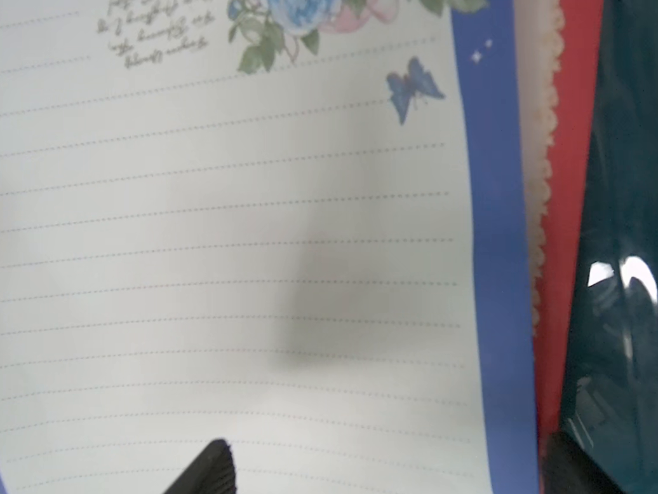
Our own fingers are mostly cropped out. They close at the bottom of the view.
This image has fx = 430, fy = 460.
Along the gripper's pointing direction, the blue-bordered stationery paper @ <175, 76> lies ahead of the fingertips by 42mm.
The horizontal offset in the image from the tool tip to the blue-bordered stationery paper @ <175, 76> is 50mm to the left.
For the arm to point straight at the blue-bordered stationery paper @ <175, 76>, its up/down shift in the gripper's own frame is 70mm up.
